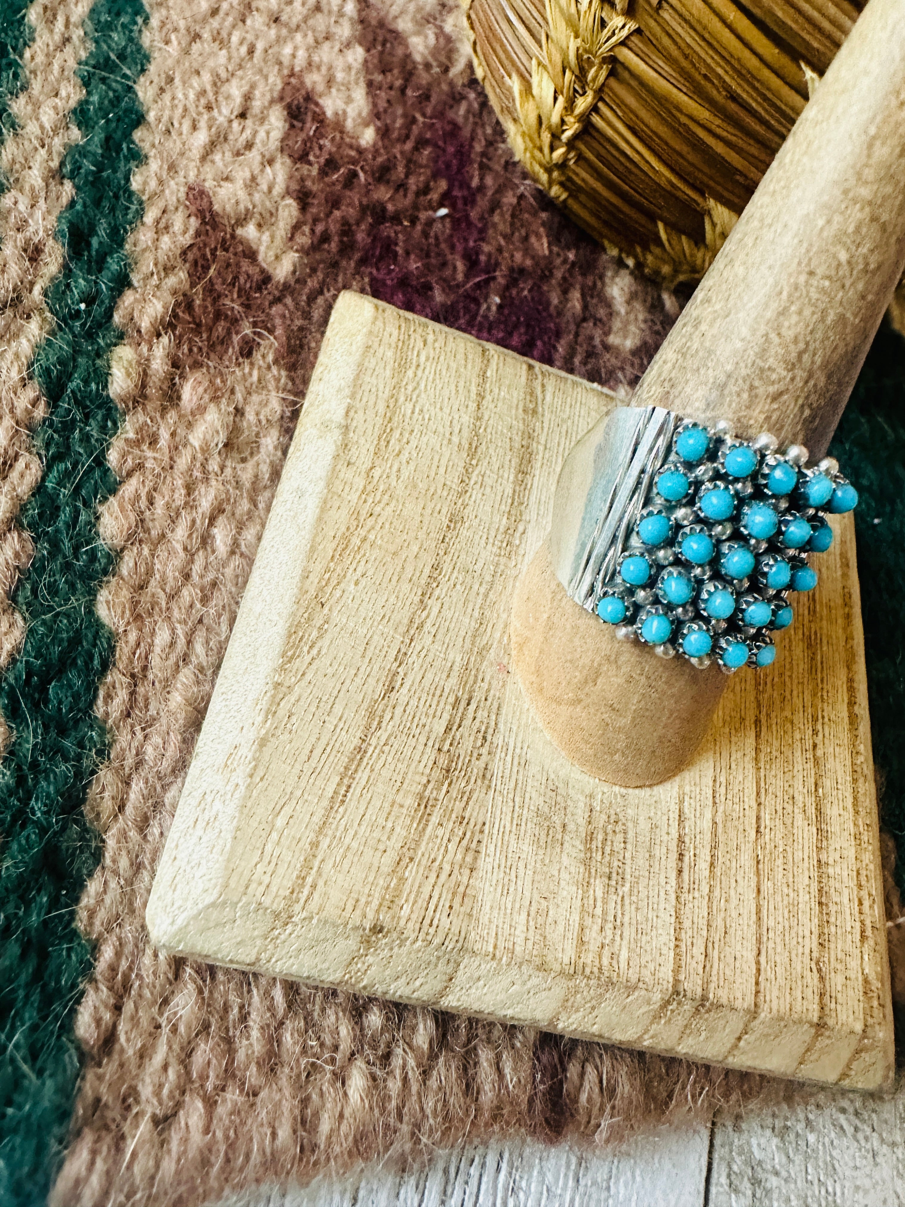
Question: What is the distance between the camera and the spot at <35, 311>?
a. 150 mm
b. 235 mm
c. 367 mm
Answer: a. 150 mm

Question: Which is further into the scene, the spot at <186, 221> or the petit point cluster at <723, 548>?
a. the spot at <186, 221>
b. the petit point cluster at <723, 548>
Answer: a. the spot at <186, 221>

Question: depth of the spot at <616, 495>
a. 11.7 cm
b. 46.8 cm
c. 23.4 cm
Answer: a. 11.7 cm

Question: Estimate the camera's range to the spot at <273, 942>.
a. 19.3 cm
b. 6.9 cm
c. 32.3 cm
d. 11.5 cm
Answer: d. 11.5 cm

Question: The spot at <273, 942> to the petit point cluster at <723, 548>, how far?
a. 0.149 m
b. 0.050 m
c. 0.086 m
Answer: b. 0.050 m

